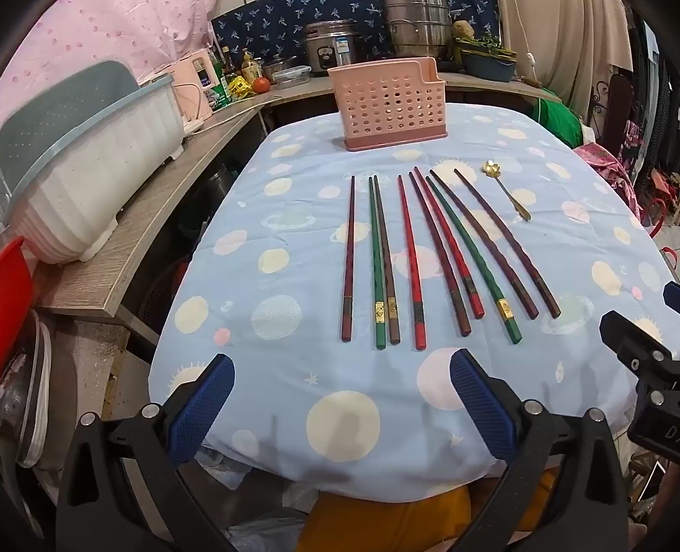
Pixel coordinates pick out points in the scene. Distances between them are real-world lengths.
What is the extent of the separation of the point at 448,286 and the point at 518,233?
0.376 feet

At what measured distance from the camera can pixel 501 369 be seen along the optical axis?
0.16m

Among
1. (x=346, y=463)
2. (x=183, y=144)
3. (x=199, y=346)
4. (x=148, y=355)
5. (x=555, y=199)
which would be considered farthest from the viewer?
(x=183, y=144)

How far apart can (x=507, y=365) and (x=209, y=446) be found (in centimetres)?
25.4

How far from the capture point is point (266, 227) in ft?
1.05

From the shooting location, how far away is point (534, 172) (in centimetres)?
29.6

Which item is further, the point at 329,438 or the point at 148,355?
the point at 148,355

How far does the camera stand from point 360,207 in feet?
1.02

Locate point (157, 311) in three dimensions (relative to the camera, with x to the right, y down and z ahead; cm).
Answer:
(-44.1, 8.7, 52.7)

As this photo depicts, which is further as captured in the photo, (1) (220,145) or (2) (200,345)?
(1) (220,145)

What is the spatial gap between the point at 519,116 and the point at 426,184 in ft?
1.55

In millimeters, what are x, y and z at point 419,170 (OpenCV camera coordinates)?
(111, -147, 339)

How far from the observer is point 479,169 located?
12.58 inches

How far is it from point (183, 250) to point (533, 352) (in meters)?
0.81

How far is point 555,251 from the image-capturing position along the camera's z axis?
213 millimetres

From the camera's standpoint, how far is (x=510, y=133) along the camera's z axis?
1.279 feet

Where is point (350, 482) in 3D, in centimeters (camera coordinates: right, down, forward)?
(0.7, 14.3, 14.2)

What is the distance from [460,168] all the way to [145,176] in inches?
20.45

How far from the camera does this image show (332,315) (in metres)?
0.22

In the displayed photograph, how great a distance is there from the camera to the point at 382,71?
12.03 inches

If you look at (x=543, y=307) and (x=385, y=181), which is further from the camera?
(x=385, y=181)

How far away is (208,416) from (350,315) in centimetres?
15.1

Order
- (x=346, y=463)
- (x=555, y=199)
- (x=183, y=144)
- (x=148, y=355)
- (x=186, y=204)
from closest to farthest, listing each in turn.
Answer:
(x=346, y=463) < (x=555, y=199) < (x=148, y=355) < (x=183, y=144) < (x=186, y=204)
